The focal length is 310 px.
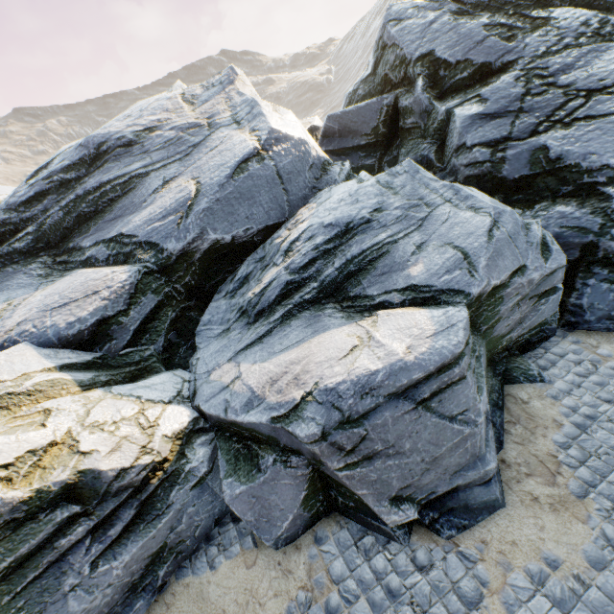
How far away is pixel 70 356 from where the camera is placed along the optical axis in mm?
5691

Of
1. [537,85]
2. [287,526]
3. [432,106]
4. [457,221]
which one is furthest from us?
[432,106]

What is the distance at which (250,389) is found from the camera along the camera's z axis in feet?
15.4

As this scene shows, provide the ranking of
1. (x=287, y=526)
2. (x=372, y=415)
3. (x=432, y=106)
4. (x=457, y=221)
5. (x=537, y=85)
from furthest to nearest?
1. (x=432, y=106)
2. (x=537, y=85)
3. (x=457, y=221)
4. (x=287, y=526)
5. (x=372, y=415)

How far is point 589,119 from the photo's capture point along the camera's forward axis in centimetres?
614

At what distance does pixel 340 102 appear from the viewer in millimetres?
78750

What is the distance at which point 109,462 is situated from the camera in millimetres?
4238

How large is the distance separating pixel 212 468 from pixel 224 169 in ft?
22.2

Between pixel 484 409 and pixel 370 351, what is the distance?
168 centimetres

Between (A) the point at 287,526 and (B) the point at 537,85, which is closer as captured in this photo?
(A) the point at 287,526

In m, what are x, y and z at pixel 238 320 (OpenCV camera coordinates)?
(-1.47, 0.30, 6.59)

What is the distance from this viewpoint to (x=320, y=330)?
201 inches

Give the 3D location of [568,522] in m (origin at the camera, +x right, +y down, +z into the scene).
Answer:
(3.31, 2.73, 3.89)

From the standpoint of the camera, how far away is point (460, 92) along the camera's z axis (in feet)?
27.9

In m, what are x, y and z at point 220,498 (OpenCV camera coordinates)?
(-1.42, 3.13, 5.02)

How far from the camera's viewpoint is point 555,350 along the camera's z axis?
6.01 meters

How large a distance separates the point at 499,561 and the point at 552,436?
6.85 feet

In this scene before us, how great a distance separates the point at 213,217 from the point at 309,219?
2235mm

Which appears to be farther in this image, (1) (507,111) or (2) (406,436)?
(1) (507,111)

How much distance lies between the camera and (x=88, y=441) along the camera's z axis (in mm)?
4402

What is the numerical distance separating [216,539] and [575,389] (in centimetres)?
644

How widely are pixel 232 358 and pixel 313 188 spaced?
17.4 ft

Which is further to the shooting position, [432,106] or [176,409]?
[432,106]
